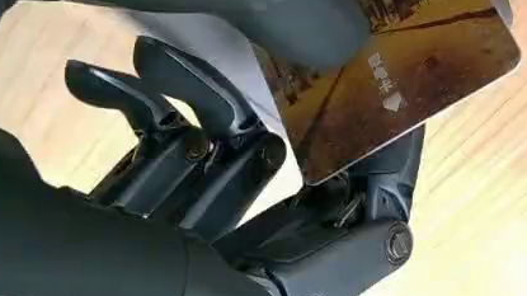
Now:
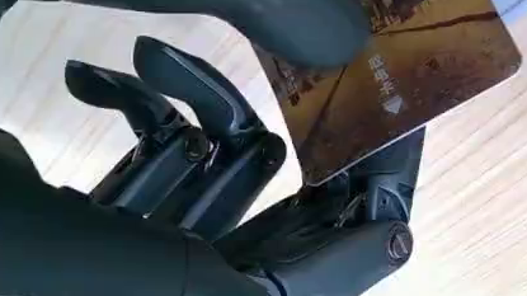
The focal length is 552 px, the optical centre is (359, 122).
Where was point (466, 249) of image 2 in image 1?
[418, 293]
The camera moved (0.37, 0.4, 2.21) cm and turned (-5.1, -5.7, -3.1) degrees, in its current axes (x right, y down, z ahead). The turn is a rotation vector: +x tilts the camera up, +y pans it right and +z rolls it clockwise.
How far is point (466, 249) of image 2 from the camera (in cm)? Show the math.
In image 1: (418, 293)
Lens distortion: small
Corrected for the turn = (418, 293) rotated by (5.1, 5.7, 3.1) degrees = (464, 247)
Shift in x = 464 - 466 = -2 px, too small to triangulate
Depth by eye ≈ 26.9 cm
